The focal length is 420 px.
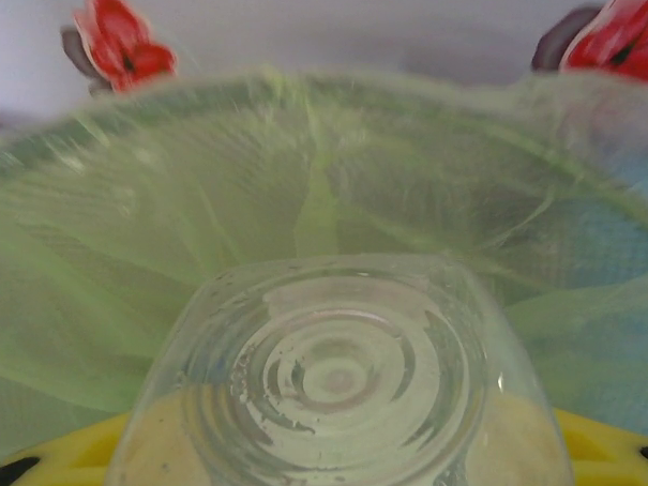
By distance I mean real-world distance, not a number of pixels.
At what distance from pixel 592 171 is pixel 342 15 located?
0.194m

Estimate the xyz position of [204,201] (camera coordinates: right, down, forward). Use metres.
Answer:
(-0.036, -0.012, 0.127)

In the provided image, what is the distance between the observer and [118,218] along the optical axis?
11.8 centimetres

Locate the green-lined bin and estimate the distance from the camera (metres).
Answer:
(304, 190), 0.135 metres

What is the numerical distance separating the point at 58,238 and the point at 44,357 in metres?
0.044

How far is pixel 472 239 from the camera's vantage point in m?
0.142

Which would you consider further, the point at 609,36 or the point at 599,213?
the point at 609,36

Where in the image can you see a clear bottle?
(333, 378)

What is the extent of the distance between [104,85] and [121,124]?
292 millimetres

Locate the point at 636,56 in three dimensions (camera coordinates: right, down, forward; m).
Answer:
(0.185, -0.111, 0.242)

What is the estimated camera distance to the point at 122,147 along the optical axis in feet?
0.339

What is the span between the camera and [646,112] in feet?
0.907

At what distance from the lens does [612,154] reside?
0.285 meters

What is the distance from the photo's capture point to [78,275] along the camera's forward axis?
12.4 centimetres

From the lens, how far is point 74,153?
0.100 m

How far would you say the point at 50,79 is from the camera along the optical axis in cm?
34.6

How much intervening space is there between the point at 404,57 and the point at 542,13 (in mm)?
81

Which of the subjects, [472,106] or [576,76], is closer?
[472,106]

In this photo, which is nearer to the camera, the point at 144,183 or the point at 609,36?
the point at 144,183
